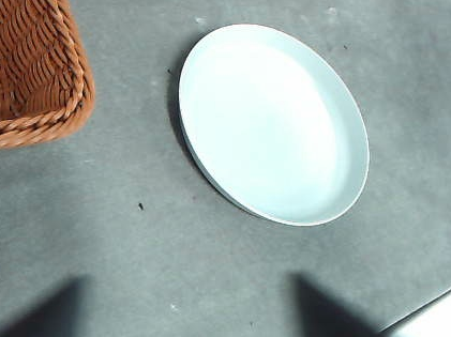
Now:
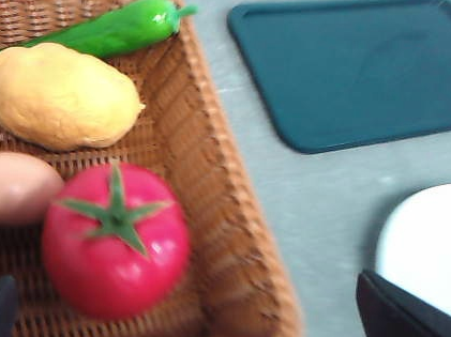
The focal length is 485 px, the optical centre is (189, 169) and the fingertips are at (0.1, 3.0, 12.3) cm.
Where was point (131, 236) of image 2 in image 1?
out of view
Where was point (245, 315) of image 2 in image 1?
[47, 91]
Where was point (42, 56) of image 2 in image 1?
out of view
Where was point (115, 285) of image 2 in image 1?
out of view
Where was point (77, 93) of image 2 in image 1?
out of view
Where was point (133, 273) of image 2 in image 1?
out of view
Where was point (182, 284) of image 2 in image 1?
out of view
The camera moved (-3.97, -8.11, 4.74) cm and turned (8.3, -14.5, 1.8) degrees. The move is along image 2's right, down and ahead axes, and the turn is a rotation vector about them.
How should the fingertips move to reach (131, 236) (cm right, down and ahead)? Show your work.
Same point in image 1: out of view, so can't triangulate
Depth by eye ≈ 23.6 cm
Right of the camera = (x - centre x) * depth / focal length = (131 - 189) * 23.6 / 485 = -2.8 cm
Down from the camera = (y - centre y) * depth / focal length = (236 - 169) * 23.6 / 485 = 3.3 cm
From the fingertips = (right, down, depth) - fingertips = (-2.8, 3.3, 23.6) - (0.1, 3.0, 12.3) = (-2.9, 0.3, 11.3) cm
Between the fingers? no
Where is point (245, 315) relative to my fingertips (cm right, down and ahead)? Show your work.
Same point in image 1: (47, 91)
Lens distortion: small
Without the rotation = (47, 91) rotated by (-8.3, 14.5, -1.8) degrees = (174, 166)
Shift in y = 166 - 315 = -149 px
Pixels from centre = 166 - 169 = -3 px
Depth = (focal length * move down - pixels from centre * move ahead) / shift = (485 * (-8.11) - (-3) * 4.74) / (-149) = (-3933.35 - (-14.22)) / (-149) = -3919.13 / (-149) = 26.3 cm
Right of the camera = (x - centre x) * depth / focal length = (245 - 189) * 26.3 / 485 = 3.0 cm
Down from the camera = (y - centre y) * depth / focal length = (315 - 169) * 26.3 / 485 = 7.9 cm
From the fingertips = (right, down, depth) - fingertips = (3.0, 7.9, 26.3) - (0.1, 3.0, 12.3) = (2.9, 4.9, 14.0) cm
Between the fingers? no
